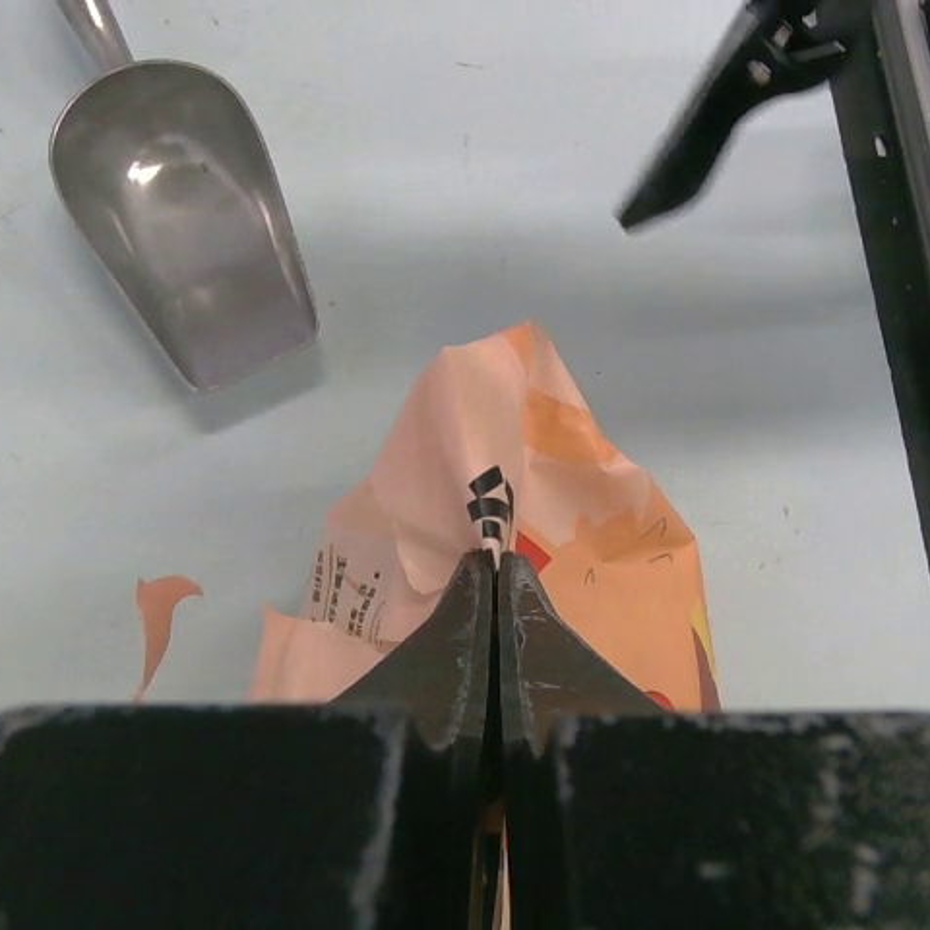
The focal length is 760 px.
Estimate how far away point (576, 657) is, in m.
0.10
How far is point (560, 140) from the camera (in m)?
0.35
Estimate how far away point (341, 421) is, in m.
0.31
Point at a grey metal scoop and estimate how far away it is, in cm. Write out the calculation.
Position in the image: (159, 159)
Edge pixels: (78, 226), (259, 133)
Size in pixels = sqrt((259 - 78)^2 + (226 - 133)^2) = 203 px
Physical size: about 7.9 cm
Depth = focal length * physical size / size in pixels = 760 * 7.9 / 203 = 29.6 cm
